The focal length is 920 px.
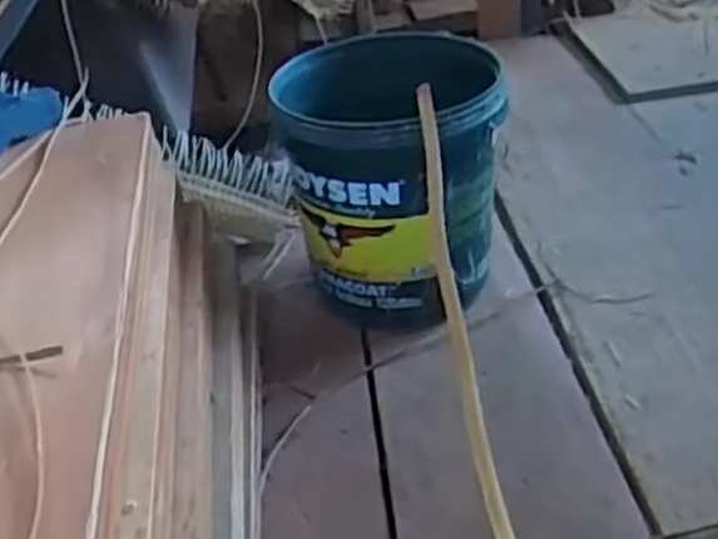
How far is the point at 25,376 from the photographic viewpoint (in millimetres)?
749

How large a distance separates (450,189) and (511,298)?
24.7cm

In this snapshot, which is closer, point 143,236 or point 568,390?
point 143,236

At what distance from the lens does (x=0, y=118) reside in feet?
3.61

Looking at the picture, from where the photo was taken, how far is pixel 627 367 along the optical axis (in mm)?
1186

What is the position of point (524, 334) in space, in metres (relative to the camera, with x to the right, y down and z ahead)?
(0.229, 0.090, 1.281)

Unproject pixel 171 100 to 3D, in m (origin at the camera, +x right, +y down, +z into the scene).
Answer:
(-0.326, -0.292, 1.588)

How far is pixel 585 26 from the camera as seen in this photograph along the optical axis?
2284 mm

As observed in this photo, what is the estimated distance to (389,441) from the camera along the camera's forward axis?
3.698 ft

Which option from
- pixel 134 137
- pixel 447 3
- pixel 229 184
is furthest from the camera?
pixel 447 3

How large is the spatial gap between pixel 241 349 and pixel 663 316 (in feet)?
1.91

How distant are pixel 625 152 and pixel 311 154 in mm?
750

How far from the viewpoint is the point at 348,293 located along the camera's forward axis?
1282 millimetres

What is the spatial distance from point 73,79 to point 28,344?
56.9cm

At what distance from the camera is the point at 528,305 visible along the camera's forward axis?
133.0 cm

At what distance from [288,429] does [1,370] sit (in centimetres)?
46.4

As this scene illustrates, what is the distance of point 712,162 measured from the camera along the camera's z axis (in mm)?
1643

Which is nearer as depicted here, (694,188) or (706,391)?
(706,391)

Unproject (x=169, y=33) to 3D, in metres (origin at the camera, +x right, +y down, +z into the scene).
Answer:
(-0.304, -0.380, 1.473)

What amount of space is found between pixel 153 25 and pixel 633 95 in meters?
0.98

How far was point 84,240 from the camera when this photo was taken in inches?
35.88

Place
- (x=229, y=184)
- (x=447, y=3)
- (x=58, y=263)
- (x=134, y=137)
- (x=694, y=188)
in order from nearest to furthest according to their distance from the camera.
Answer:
1. (x=58, y=263)
2. (x=134, y=137)
3. (x=229, y=184)
4. (x=694, y=188)
5. (x=447, y=3)

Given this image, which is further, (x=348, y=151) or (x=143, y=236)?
(x=348, y=151)
